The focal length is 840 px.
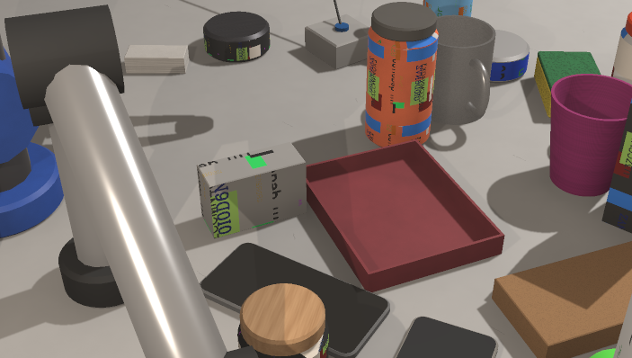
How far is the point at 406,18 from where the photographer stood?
838 mm

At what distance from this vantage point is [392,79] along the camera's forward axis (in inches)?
33.48

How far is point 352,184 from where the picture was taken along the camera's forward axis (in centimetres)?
85.2

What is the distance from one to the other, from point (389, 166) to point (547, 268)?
0.22 m

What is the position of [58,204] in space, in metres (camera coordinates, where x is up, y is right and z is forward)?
(-0.025, -0.250, 0.824)

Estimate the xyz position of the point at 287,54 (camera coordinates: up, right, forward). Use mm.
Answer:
(161, -37, 1087)

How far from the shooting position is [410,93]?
85.8cm

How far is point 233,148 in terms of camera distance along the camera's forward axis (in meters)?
0.91

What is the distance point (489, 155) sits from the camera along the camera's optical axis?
899mm

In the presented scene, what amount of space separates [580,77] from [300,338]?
0.45 meters

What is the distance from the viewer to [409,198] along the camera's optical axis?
32.79 inches

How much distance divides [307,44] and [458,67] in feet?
0.83

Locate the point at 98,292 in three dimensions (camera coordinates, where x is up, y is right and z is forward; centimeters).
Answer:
(-9.4, -18.0, 70.1)

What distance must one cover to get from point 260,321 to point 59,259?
0.23 meters

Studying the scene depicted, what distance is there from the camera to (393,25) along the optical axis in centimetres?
82.4

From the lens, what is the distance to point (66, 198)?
67.2 centimetres
